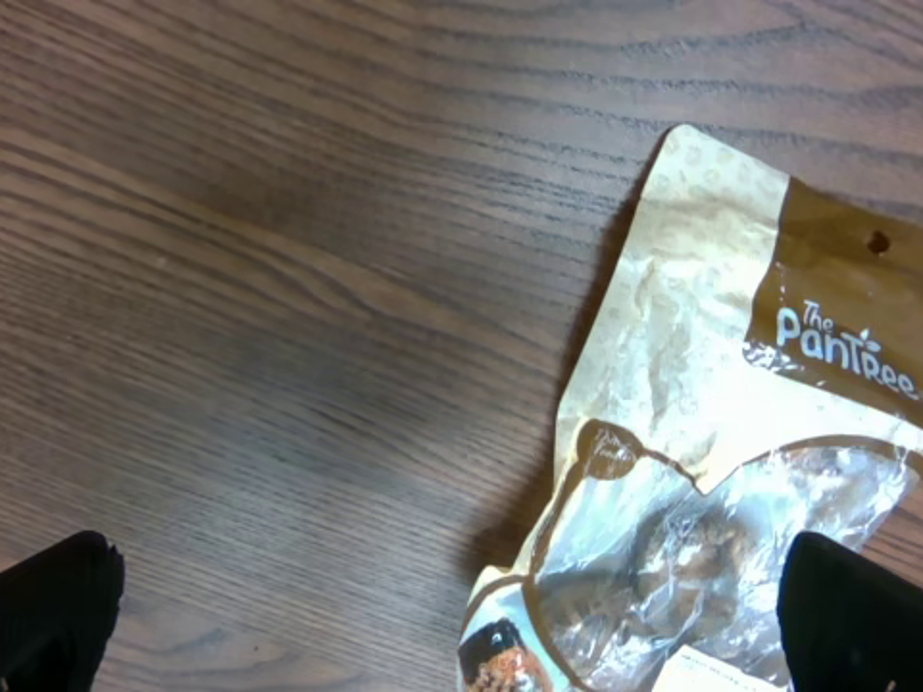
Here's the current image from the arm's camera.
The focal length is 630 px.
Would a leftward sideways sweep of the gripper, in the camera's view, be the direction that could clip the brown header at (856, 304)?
no

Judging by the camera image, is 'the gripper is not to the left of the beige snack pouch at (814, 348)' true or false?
false

